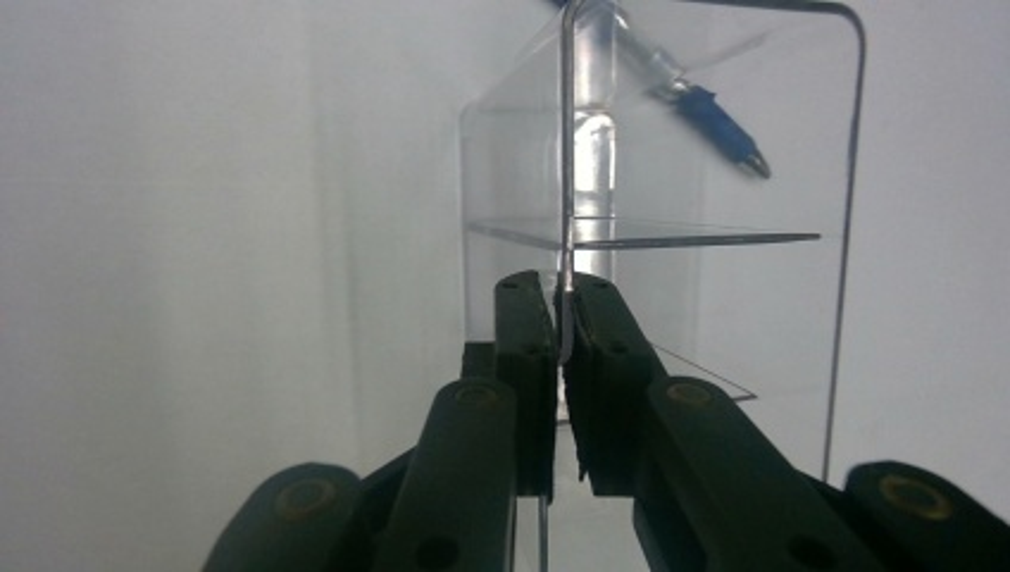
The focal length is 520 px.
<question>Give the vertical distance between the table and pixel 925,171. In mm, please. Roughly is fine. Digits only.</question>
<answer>0</answer>
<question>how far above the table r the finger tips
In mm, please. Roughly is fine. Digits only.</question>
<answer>80</answer>
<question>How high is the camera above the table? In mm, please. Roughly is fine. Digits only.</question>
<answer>183</answer>
